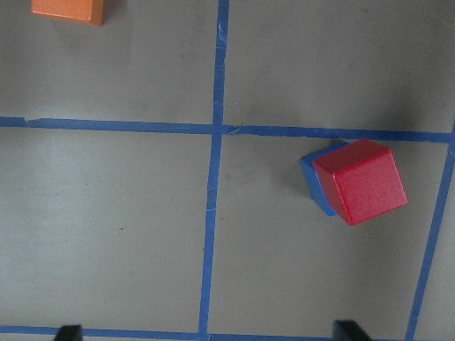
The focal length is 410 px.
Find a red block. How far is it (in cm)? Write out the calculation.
Location: (360, 177)
Endpoints: (347, 145), (375, 216)
Apparent size = √((375 − 347)² + (216 − 145)²) = 76 px
Actual size ≈ 6.4 cm
Depth = focal length × actual size / apparent size = 410 × 6.4 / 76 = 34.5 cm
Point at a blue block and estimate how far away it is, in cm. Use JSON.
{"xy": [307, 162], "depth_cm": 39.1}
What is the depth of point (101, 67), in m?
0.389
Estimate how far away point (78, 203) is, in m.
0.427
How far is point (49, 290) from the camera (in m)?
0.455
